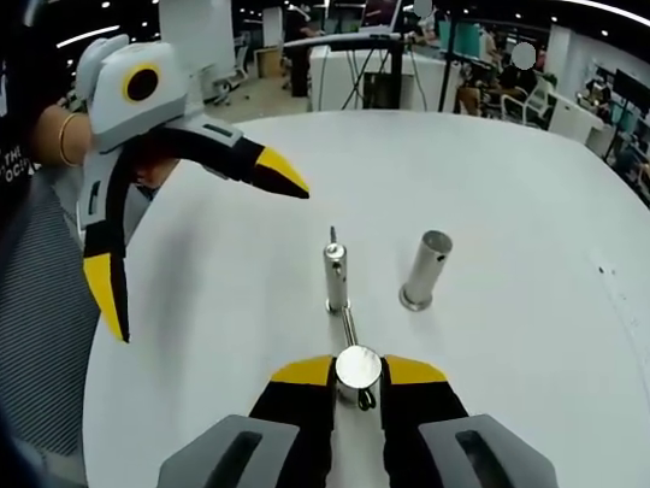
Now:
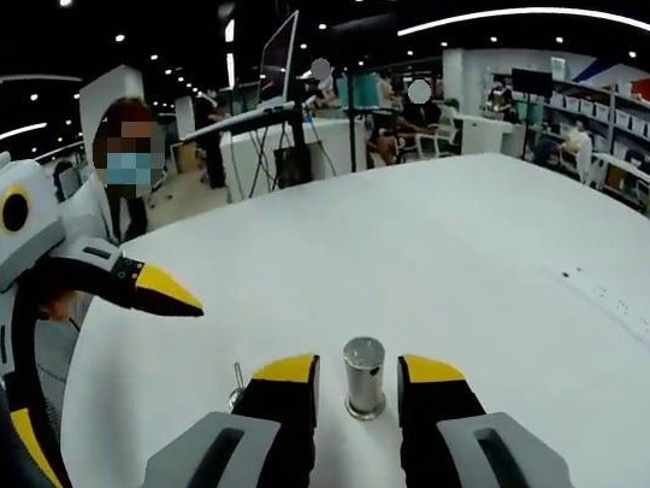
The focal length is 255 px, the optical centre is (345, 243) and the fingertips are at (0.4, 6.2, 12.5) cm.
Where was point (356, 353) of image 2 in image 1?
[431, 240]
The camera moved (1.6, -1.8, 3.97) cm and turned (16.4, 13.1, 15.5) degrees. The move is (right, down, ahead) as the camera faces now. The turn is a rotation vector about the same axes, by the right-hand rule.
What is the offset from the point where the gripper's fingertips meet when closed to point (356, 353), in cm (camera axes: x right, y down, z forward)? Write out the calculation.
In image 1: (431, 240)
Lens distortion: too large to triangulate
Estimated depth: about 10.9 cm
Right of the camera: about 0.5 cm
Down from the camera: about 5.0 cm
From the fingertips = (right, down, depth) - fingertips = (0.5, 5.0, 10.9) - (0.4, 6.2, 12.5) = (0.1, -1.2, -1.6) cm
Between the fingers? maybe
